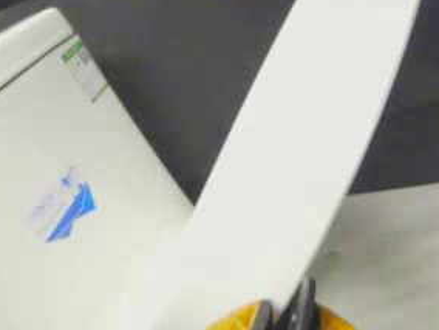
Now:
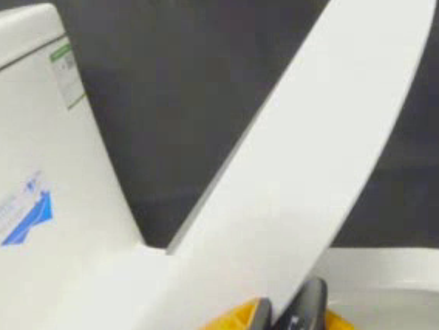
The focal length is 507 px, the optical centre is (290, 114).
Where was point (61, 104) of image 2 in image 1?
[83, 99]
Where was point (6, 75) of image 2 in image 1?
[21, 83]
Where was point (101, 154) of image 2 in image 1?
[140, 137]
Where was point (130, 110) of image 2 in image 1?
[171, 90]
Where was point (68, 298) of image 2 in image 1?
[132, 280]
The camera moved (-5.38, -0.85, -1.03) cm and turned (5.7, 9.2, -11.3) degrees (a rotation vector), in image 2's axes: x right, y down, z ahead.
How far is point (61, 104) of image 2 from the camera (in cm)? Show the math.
In image 1: (83, 99)
Lens distortion: too large to triangulate
Depth by eye: about 44.7 cm
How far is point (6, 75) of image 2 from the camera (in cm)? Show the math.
In image 1: (21, 83)
Lens distortion: too large to triangulate
Depth by eye: about 37.1 cm
